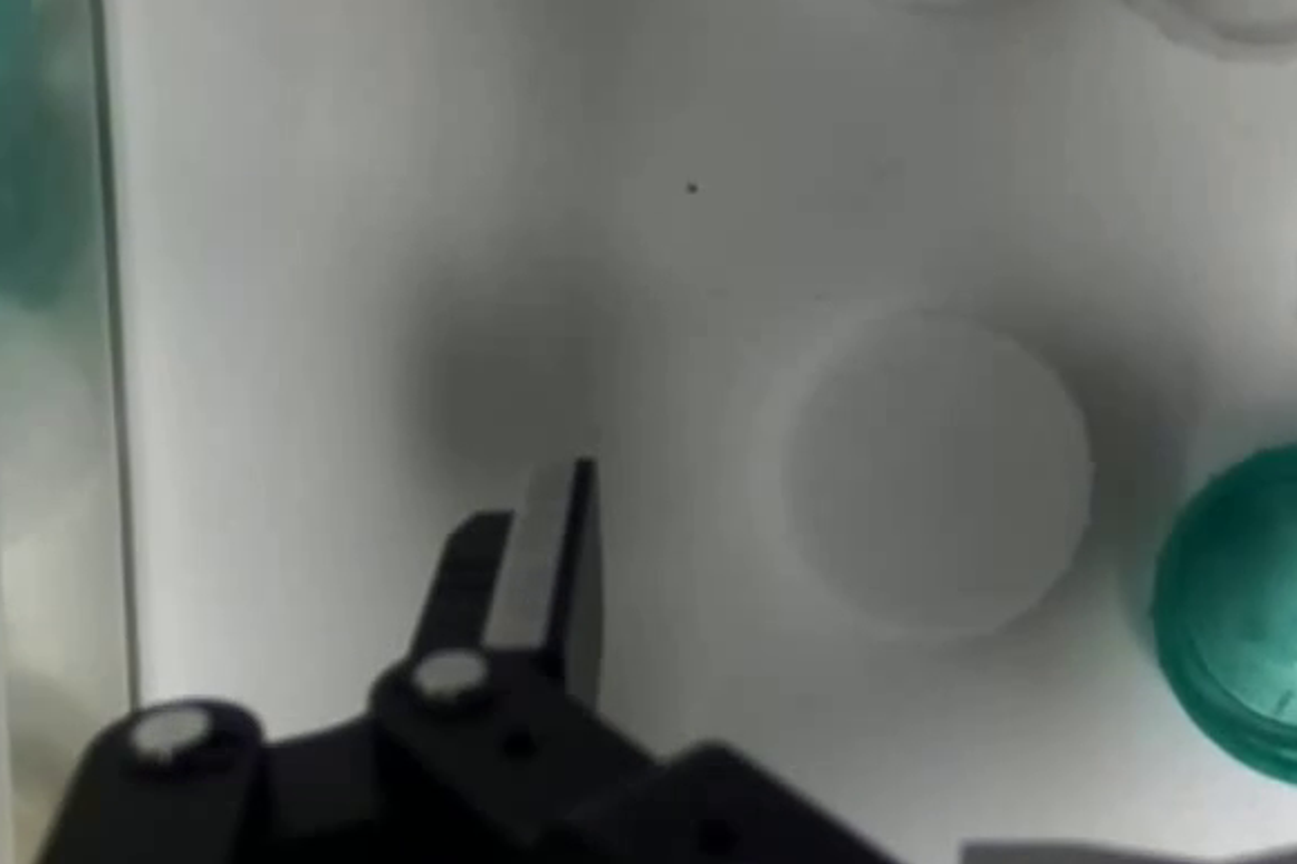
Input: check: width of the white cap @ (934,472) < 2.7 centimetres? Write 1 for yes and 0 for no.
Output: 0
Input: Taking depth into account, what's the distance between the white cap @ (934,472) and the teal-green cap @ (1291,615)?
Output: I get 4.4 centimetres.
